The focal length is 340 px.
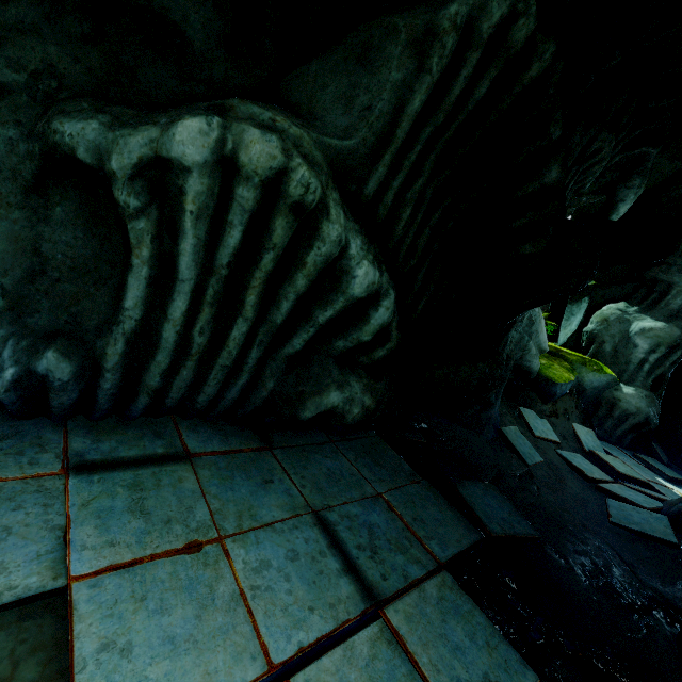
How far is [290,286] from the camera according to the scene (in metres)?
2.49

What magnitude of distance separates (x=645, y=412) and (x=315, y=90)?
10.5m

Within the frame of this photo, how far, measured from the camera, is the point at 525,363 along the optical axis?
7.65 metres

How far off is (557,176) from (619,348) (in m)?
8.81

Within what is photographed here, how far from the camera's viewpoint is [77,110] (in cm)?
191

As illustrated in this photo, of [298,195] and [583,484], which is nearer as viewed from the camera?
[298,195]

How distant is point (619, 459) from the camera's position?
775 cm

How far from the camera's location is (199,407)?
299cm

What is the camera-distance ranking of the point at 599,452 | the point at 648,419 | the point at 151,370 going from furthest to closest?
1. the point at 648,419
2. the point at 599,452
3. the point at 151,370

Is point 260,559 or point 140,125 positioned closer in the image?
point 140,125

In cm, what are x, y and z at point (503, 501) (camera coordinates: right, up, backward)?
(197, -194, -413)

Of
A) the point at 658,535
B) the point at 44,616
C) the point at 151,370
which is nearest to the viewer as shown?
the point at 44,616

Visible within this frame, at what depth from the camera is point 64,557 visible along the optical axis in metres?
1.83

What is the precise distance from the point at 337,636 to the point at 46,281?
2940mm

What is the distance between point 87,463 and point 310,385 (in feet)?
5.45

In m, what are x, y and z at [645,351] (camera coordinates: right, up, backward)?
(7.86, -0.26, -8.81)

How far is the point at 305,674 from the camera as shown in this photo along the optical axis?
175 centimetres

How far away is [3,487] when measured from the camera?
2037 mm

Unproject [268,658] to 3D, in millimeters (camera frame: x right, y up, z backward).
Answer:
(-377, -1639, -1763)

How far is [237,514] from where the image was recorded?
2510 millimetres

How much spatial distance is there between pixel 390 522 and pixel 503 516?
163cm

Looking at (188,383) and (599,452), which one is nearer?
(188,383)

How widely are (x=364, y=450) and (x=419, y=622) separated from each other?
6.21 ft
